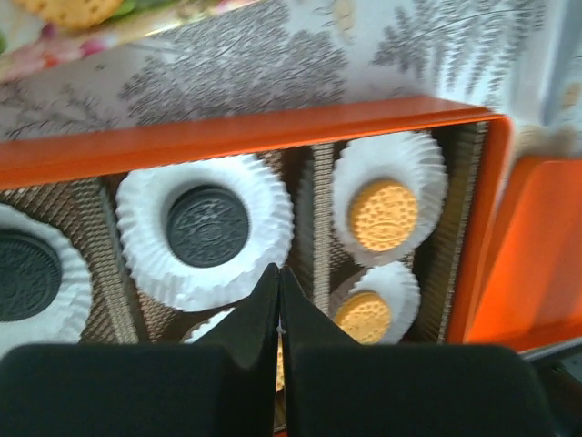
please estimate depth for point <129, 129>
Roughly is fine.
7 in

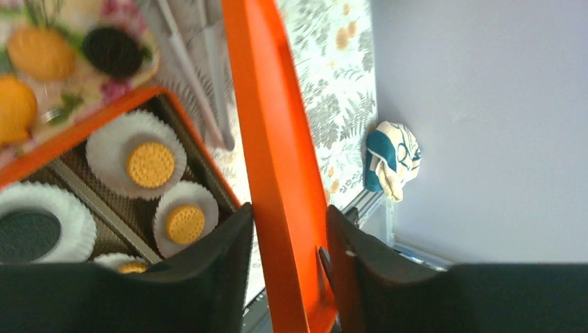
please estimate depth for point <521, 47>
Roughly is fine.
21 in

